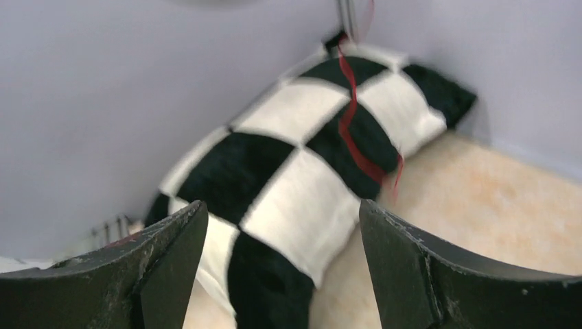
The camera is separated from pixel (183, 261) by 11.6 cm.
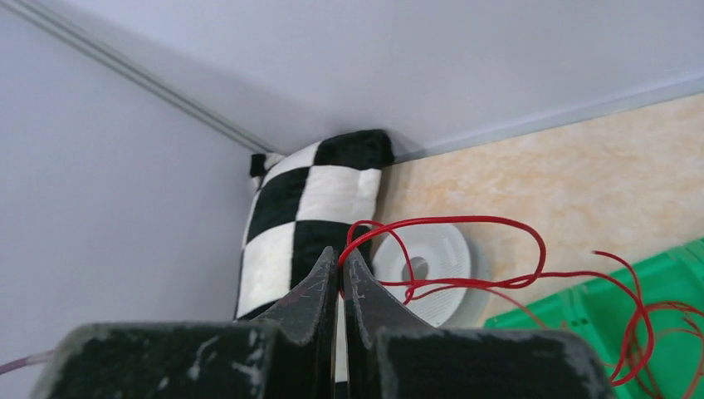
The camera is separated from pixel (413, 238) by 62.3 cm.
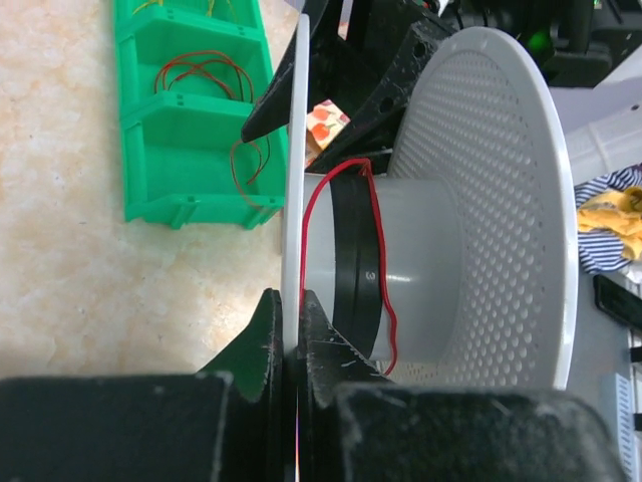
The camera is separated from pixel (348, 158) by 26.8 cm.
